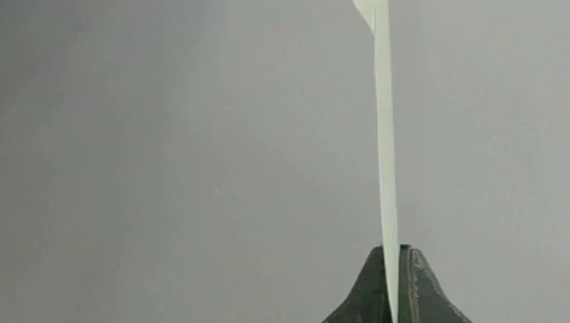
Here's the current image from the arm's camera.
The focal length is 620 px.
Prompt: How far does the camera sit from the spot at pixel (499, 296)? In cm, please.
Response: I'd estimate 58.1 centimeters.

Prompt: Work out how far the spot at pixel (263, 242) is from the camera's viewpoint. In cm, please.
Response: Its depth is about 62.1 centimeters.

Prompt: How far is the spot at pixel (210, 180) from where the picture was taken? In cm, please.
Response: Depth: 63.4 centimeters.

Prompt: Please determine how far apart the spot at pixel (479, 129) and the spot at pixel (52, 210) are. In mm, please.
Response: About 429 millimeters, straight-line.

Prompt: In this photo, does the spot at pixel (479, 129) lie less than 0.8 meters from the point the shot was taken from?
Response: yes

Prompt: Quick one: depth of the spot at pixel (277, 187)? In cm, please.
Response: Roughly 62.4 centimeters.

